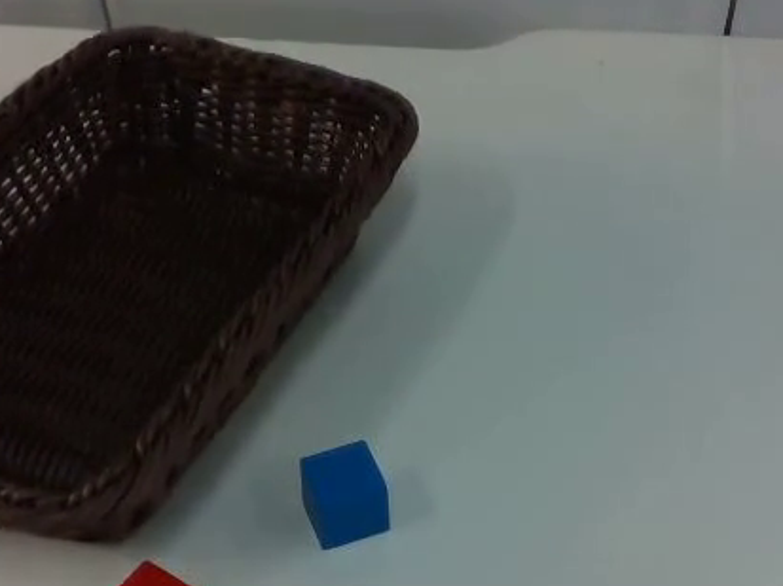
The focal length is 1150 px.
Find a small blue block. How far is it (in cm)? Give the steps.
Position in the image: (342, 478)
Endpoints: (330, 449), (359, 539)
Apparent size = sqrt((359 - 330)^2 + (539 - 449)^2) = 95 px
Physical size ≈ 4.0 cm
Depth = focal length * physical size / apparent size = 1150 * 4.0 / 95 = 48.4 cm
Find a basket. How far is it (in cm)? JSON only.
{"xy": [179, 186], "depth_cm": 62.7}
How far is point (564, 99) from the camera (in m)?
0.682
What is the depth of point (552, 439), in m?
0.513
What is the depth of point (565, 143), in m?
0.655
